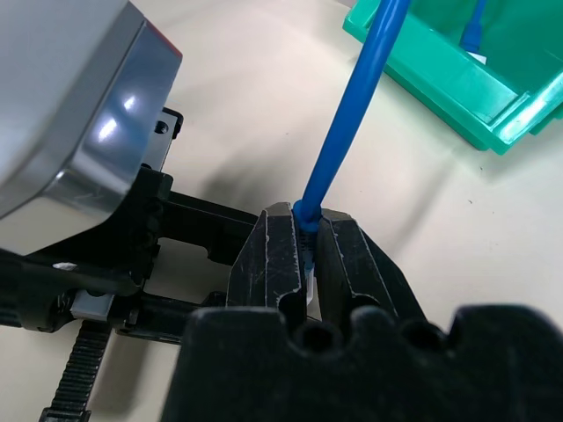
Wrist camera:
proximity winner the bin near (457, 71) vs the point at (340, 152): the point at (340, 152)
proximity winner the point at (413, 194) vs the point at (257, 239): the point at (257, 239)
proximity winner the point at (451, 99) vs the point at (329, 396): the point at (329, 396)
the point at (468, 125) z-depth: 7 inches
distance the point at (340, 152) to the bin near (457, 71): 5 inches
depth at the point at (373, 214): 7 inches
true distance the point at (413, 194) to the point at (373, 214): 1 inch
